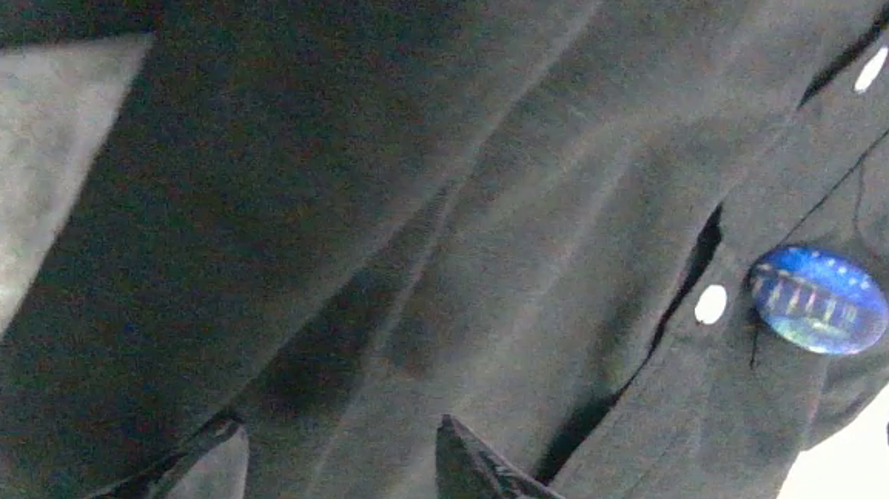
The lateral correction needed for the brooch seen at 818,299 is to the right.
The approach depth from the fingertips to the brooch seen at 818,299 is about 6 cm.
